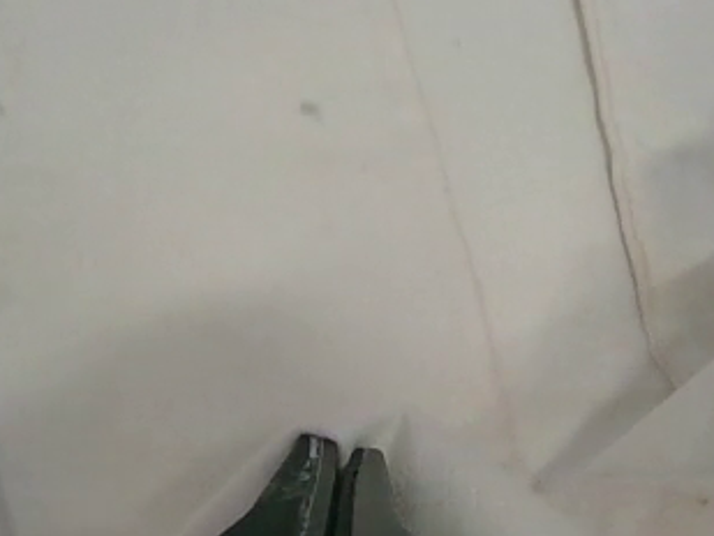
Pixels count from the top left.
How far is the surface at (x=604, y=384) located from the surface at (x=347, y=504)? Around 172 millimetres.
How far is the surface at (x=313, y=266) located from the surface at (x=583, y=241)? Around 87 millimetres.
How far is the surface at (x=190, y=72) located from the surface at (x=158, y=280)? Around 51 millimetres.
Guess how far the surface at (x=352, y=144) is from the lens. Around 242 millimetres.
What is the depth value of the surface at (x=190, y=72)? Around 226 millimetres.
